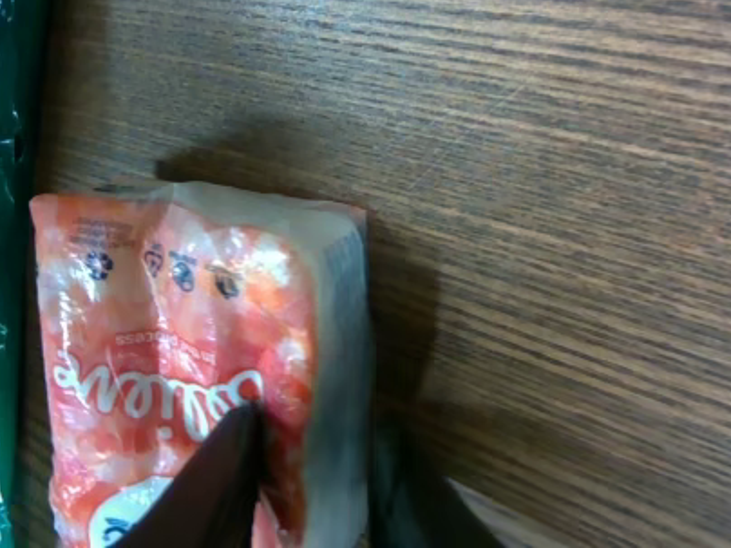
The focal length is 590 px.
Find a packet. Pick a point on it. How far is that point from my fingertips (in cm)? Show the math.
Where the fingertips would meet: pixel (311, 436), depth: about 9.5 cm
Packet: pixel (192, 348), depth: about 9.4 cm
Ahead = object depth - fingertip depth = 9.4 - 9.5 = -0.1 cm
Right of the fingertips: about -1.9 cm
Down from the fingertips: about -1.5 cm
Total distance = sqrt(ahead^2 + right^2 + down^2) = sqrt((-0.1)^2 + (-1.9)^2 + (-1.5)^2) = 2.4 cm
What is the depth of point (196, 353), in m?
0.093
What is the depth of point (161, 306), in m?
0.096
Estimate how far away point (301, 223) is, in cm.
8.9
